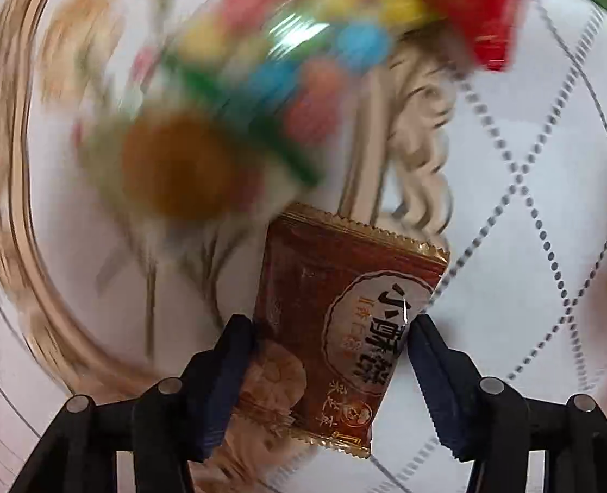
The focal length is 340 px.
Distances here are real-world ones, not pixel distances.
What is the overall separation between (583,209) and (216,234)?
0.136m

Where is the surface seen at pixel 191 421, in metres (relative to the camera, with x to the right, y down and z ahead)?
(-0.027, 0.042, 0.069)

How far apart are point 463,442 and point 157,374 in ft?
0.361

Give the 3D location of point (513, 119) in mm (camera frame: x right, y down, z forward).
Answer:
(71, -43, 91)

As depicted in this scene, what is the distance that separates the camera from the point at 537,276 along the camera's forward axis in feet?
0.333

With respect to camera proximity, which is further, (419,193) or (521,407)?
(419,193)

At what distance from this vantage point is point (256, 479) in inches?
5.26

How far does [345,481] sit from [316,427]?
5.0 cm

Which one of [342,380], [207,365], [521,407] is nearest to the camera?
[521,407]

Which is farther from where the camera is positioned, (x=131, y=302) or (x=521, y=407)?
(x=131, y=302)

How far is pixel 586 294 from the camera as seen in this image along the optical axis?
0.331ft

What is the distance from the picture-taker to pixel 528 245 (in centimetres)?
10.0

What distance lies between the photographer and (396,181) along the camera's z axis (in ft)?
0.329

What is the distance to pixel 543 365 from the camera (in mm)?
109

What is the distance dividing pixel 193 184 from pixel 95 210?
40 mm

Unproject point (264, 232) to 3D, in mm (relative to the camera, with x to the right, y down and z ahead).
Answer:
(-12, -4, 104)

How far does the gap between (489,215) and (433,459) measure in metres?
0.115

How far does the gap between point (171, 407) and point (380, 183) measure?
8.7 cm

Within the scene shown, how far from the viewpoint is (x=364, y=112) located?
3.73 inches

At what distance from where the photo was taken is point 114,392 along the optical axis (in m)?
0.117

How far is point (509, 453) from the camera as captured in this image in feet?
0.163

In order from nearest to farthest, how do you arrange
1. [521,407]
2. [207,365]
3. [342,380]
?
[521,407] → [207,365] → [342,380]

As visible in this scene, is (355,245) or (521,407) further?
(355,245)
